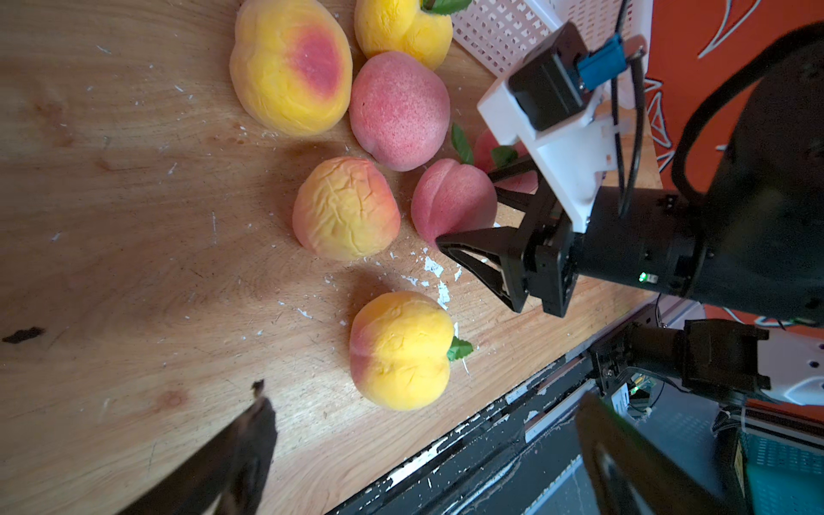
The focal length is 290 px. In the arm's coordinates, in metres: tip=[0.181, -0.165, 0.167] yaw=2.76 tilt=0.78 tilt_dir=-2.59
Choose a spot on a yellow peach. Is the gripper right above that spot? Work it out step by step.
Yellow peach: pixel (344, 215)
Spot straight below the gripper: (318, 342)
Offset right in the image ≈ -0.001 m
Offset up in the image ≈ 0.080 m
Image right, in the arm's axes = (cos(yaw), sin(yaw)) = (cos(2.76), sin(2.76)) = (-0.928, 0.372)
Image up, in the arm's axes = (-sin(yaw), cos(yaw)) = (-0.372, -0.928)
Move = offset right × image right + offset up × image up = -0.001 × (-0.928, 0.372) + 0.080 × (-0.372, -0.928) = (-0.029, -0.075) m
Goal = tip + move = (0.181, -0.165) + (-0.029, -0.075) = (0.152, -0.240) m
Distance to move = √((-0.029)² + (-0.075)²) = 0.080 m
Lined up (within 0.02 m)? 0.080 ≥ 0.02, so no
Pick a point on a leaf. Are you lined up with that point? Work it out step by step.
Leaf: pixel (459, 351)
Spot straight below the gripper: (318, 342)
Offset right in the image ≈ 0.094 m
Offset up in the image ≈ -0.006 m
Image right, in the arm's axes = (cos(yaw), sin(yaw)) = (cos(2.76), sin(2.76)) = (-0.928, 0.372)
Image up, in the arm's axes = (-sin(yaw), cos(yaw)) = (-0.372, -0.928)
Move = offset right × image right + offset up × image up = 0.094 × (-0.928, 0.372) + (-0.006) × (-0.372, -0.928) = (-0.085, 0.041) m
Goal = tip + move = (0.181, -0.165) + (-0.085, 0.041) = (0.096, -0.124) m
Distance to move = √((-0.085)² + 0.041²) = 0.094 m
Lined up (within 0.02 m)? 0.094 ≥ 0.02, so no
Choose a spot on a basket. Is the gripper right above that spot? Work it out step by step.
Basket: pixel (499, 29)
Spot straight below the gripper: (318, 342)
Offset right in the image ≈ 0.143 m
Offset up in the image ≈ 0.267 m
Image right, in the arm's axes = (cos(yaw), sin(yaw)) = (cos(2.76), sin(2.76)) = (-0.928, 0.372)
Image up, in the arm's axes = (-sin(yaw), cos(yaw)) = (-0.372, -0.928)
Move = offset right × image right + offset up × image up = 0.143 × (-0.928, 0.372) + 0.267 × (-0.372, -0.928) = (-0.232, -0.195) m
Goal = tip + move = (0.181, -0.165) + (-0.232, -0.195) = (-0.051, -0.360) m
Distance to move = √((-0.232)² + (-0.195)²) = 0.303 m
Lined up (within 0.02 m)? 0.303 ≥ 0.02, so no
